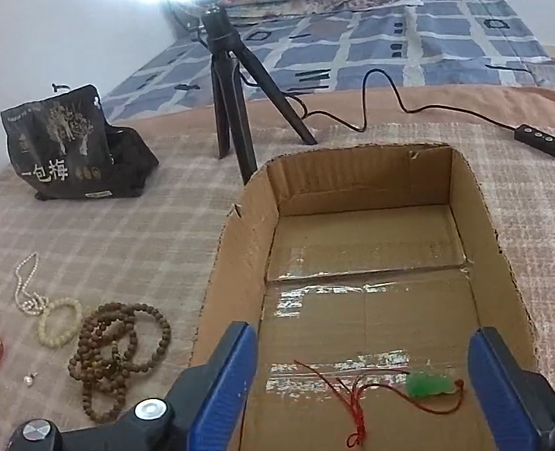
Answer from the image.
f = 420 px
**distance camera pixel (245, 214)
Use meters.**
Around 0.319 metres.

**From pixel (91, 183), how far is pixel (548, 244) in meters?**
Around 0.508 metres.

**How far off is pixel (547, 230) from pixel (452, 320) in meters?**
Around 0.126 metres.

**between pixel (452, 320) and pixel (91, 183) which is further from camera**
Pixel (91, 183).

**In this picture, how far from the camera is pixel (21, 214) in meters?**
Around 0.546 metres.

